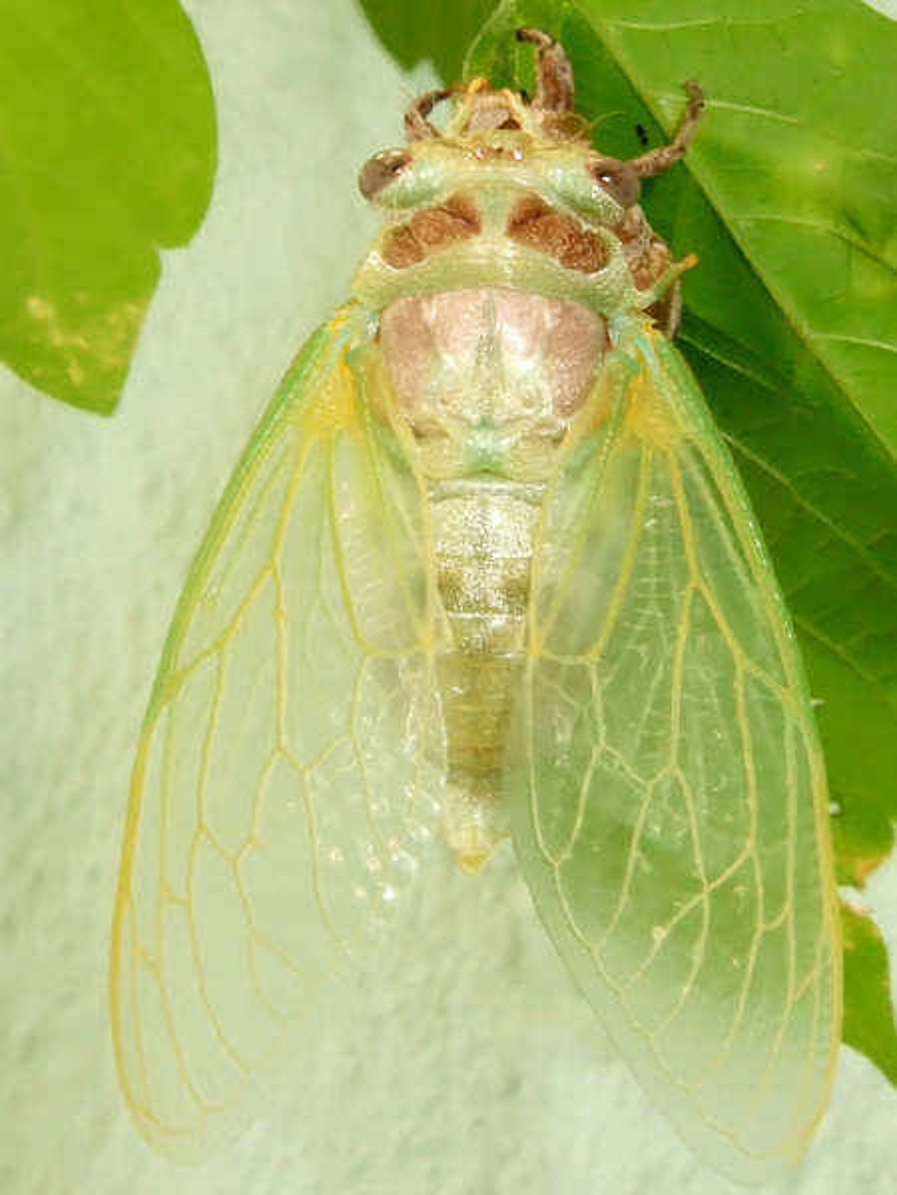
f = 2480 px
pixel (286, 437)–the cicada at pixel (487, 660) distance = 13 mm
pixel (642, 668)–pixel (188, 943) distance = 22 mm
the cicada at pixel (487, 660) observed depth = 103 mm
distance from camera to pixel (587, 190) = 103 mm
pixel (188, 943) range from camera = 100 mm
pixel (642, 668) z-depth = 102 mm
